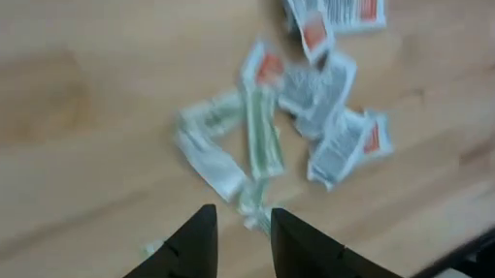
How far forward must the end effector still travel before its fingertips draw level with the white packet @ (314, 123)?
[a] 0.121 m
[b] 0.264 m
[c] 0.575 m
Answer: a
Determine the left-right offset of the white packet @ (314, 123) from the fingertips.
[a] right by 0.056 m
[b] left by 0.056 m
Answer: a
